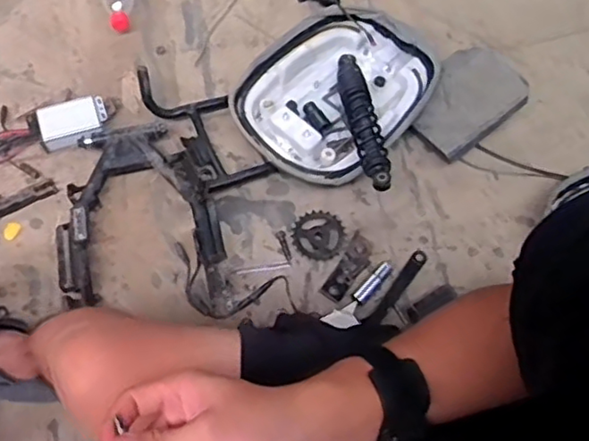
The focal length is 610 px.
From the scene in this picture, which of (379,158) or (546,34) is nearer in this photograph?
(379,158)

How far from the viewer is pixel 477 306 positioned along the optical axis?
45.4 cm

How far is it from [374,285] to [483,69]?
0.398 meters

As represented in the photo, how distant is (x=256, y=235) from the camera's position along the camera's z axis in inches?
38.96

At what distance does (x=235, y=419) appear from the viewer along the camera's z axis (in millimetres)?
377

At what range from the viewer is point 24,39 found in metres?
1.103

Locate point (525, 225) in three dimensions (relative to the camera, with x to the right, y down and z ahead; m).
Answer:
(0.372, 0.008, 1.002)

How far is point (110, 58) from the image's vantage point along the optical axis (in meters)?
1.100

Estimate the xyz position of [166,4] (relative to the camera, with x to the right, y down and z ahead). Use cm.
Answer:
(-24.3, -41.1, 116.0)

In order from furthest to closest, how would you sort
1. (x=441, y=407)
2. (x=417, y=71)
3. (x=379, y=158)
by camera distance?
1. (x=417, y=71)
2. (x=379, y=158)
3. (x=441, y=407)

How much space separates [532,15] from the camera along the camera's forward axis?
3.694 ft

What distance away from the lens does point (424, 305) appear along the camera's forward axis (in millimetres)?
918

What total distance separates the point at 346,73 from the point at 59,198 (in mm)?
512

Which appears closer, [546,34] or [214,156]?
[214,156]

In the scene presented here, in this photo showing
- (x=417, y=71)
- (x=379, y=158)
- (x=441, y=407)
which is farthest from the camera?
(x=417, y=71)

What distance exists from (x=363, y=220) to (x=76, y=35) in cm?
62.3

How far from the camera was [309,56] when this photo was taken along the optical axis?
1074 mm

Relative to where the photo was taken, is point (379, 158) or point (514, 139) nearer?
point (379, 158)

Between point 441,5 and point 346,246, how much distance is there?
0.514m

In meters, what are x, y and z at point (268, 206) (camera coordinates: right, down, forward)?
(-0.043, -0.023, 1.008)

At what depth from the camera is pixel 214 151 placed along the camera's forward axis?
1.039 metres

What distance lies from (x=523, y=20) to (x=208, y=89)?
579 mm

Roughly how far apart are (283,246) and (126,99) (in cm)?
39.1
